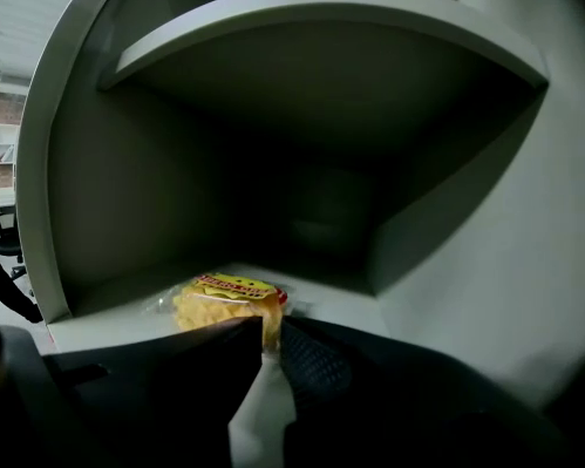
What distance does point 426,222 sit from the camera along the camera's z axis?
0.152m

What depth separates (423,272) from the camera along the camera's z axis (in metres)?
0.140

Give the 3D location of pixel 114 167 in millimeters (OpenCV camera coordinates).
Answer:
(-162, -62, 109)

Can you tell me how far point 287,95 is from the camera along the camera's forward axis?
0.128 meters

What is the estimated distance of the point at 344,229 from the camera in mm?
393

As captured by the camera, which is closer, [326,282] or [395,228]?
[395,228]

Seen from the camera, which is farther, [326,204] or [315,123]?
[326,204]

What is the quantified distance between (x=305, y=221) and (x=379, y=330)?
277 millimetres

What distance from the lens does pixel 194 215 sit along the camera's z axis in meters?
0.240

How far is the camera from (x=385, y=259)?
0.244 metres

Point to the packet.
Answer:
(226, 298)

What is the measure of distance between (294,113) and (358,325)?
0.764 feet

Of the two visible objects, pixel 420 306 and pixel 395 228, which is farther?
pixel 395 228

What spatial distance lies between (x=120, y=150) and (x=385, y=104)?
0.236m

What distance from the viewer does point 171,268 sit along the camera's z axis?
19.9 cm

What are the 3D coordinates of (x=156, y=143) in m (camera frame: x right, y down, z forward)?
(-0.147, -0.101, 0.148)

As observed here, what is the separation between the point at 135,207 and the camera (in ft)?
0.465

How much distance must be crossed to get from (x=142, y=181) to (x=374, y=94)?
0.743ft
